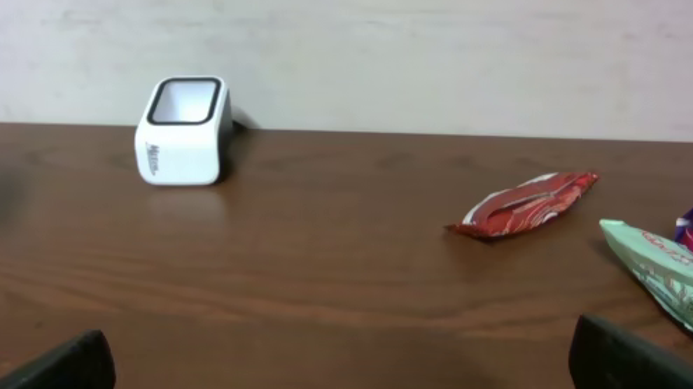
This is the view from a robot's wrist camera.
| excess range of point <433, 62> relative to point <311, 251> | 175 mm |
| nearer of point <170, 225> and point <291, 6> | Point <170, 225> |
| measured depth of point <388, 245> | 397 mm |
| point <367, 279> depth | 361 mm |
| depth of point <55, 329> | 312 mm |
